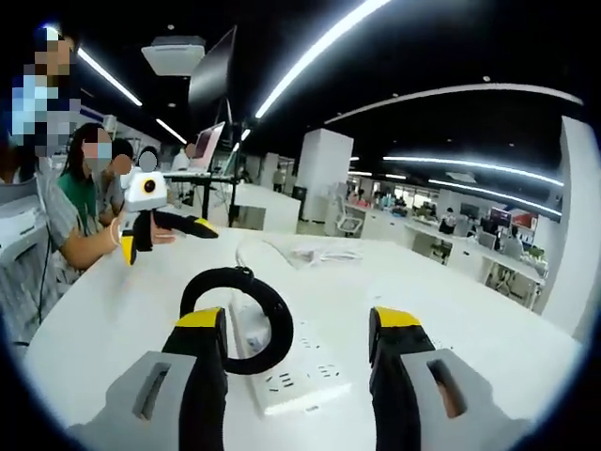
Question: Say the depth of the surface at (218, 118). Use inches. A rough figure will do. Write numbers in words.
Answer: thirty-six inches

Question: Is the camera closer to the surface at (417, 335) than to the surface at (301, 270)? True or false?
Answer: true

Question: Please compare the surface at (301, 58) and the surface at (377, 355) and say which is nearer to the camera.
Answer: the surface at (377, 355)

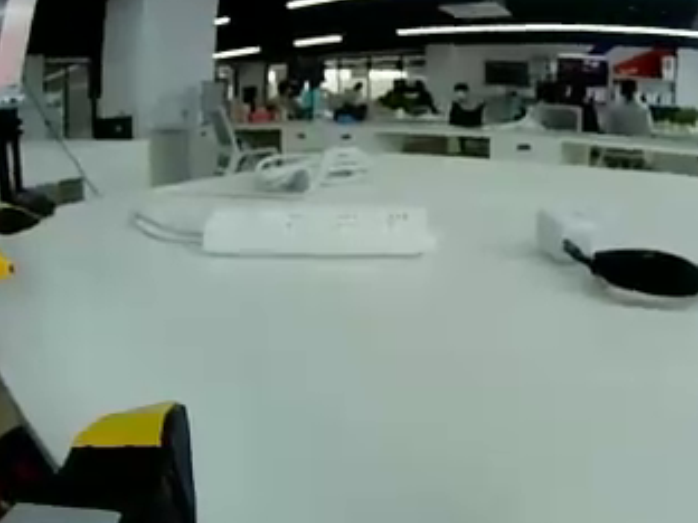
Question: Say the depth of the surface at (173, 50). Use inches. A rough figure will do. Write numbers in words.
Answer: one hundred sixty inches

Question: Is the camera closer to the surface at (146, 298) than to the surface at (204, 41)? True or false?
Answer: true

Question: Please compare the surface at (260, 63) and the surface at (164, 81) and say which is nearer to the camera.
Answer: the surface at (164, 81)

